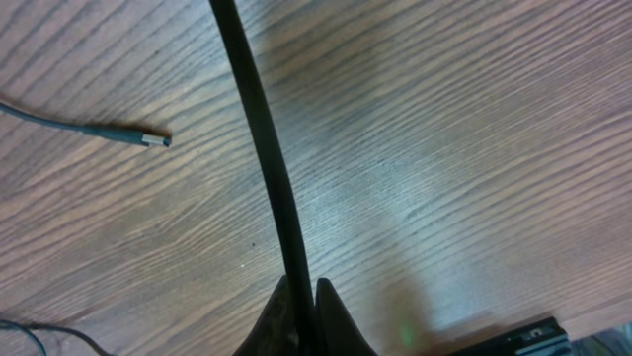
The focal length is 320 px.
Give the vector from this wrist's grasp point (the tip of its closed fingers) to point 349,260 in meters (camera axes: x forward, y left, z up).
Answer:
(0.175, -0.030, -0.036)

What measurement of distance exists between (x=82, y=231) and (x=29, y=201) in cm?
3.9

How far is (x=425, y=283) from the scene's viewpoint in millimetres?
288

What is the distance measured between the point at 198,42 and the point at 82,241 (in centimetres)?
18.1

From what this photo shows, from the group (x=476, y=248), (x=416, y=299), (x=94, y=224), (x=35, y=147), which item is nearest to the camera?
(x=35, y=147)

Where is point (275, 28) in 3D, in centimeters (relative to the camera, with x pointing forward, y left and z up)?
(17.9, 2.1, 8.3)

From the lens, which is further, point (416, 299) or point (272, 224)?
point (416, 299)

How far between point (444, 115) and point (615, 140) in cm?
13.1

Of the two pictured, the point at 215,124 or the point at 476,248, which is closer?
the point at 215,124

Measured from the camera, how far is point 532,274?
29.0cm

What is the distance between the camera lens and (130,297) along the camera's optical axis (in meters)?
0.276

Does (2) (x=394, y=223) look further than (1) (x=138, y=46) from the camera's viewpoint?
Yes

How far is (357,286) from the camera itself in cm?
28.5

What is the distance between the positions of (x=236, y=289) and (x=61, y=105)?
186 mm

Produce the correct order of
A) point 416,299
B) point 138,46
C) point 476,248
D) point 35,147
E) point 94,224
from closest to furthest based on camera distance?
point 138,46
point 35,147
point 94,224
point 476,248
point 416,299

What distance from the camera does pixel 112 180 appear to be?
22.0cm

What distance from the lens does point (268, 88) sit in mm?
196

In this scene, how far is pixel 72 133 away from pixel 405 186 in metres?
0.227

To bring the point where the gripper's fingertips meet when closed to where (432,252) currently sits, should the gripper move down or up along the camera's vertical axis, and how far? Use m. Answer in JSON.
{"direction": "down", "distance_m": 0.029}

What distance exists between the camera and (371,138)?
0.216 m

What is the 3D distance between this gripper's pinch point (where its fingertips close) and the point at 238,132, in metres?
0.139

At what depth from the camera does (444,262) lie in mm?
277

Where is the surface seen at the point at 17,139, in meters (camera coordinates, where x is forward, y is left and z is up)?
(0.203, 0.189, 0.024)

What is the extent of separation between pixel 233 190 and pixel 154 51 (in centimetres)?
10.0

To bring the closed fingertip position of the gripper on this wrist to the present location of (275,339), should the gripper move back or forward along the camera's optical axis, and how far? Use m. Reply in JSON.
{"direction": "back", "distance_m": 0.034}

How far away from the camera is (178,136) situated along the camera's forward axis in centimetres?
20.8

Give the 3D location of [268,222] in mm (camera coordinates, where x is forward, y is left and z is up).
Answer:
(245, 34, -34)
